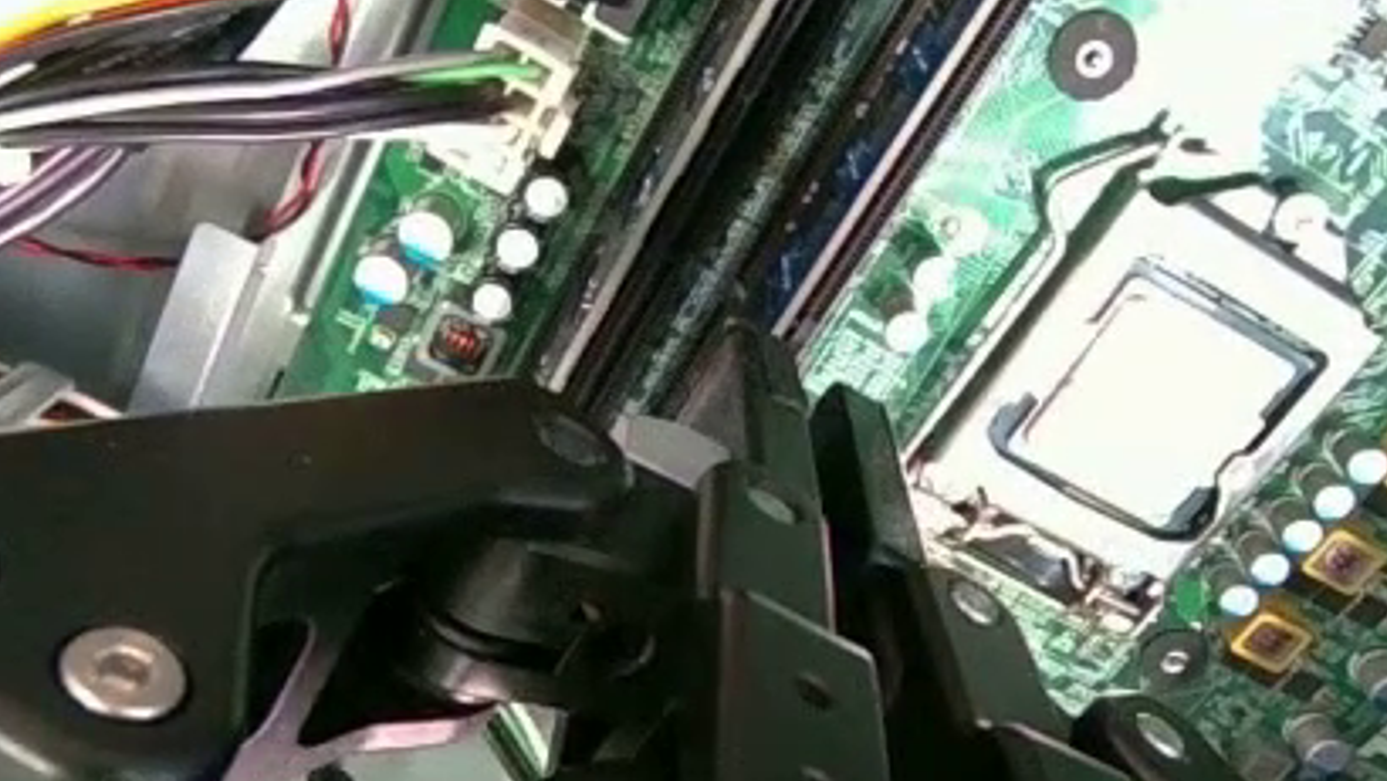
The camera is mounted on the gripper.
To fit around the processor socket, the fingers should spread 6.5 cm.
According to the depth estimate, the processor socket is 20.0 cm from the camera.
